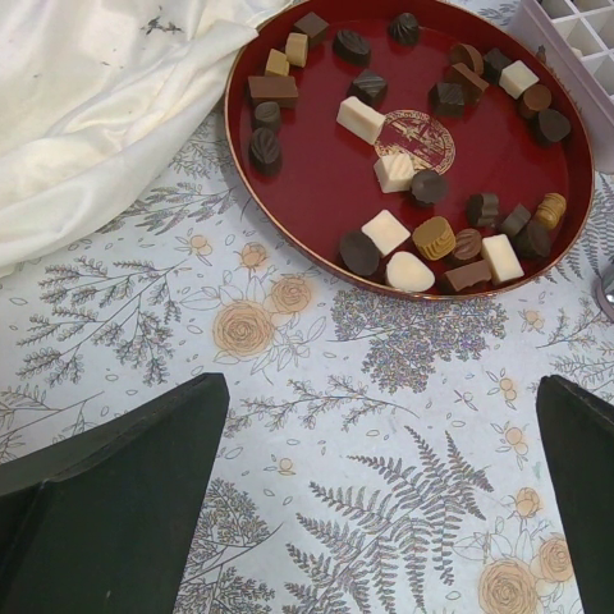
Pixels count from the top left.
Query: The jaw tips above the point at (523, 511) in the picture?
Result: yes
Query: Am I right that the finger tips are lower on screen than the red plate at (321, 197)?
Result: yes
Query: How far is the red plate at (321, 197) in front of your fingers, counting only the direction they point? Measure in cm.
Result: 25.0 cm
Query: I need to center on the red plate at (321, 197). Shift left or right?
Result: left
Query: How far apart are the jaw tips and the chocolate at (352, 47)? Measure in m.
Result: 0.397 m
